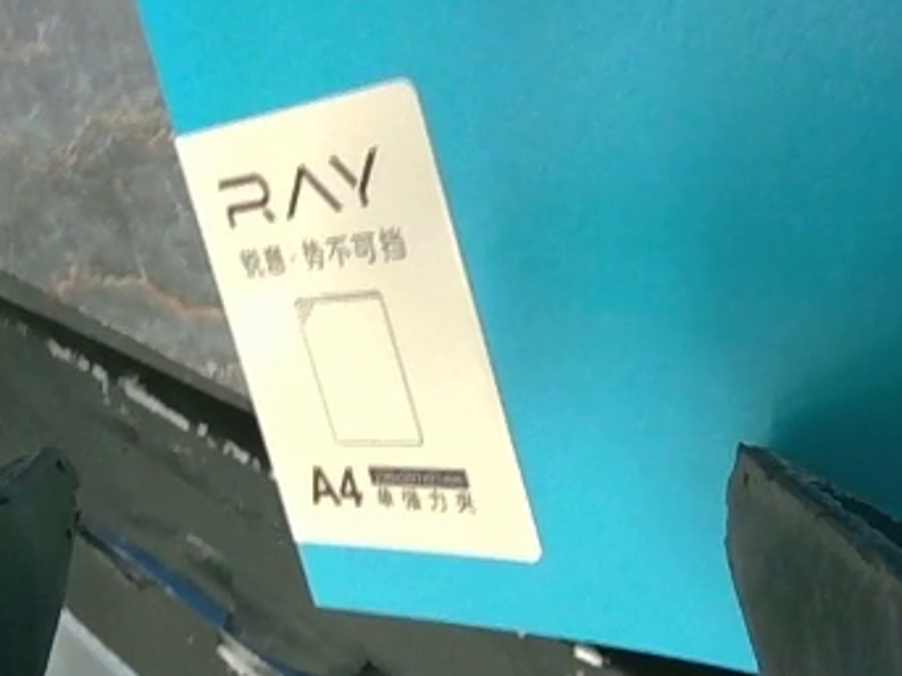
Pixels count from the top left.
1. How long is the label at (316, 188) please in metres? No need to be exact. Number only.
0.08
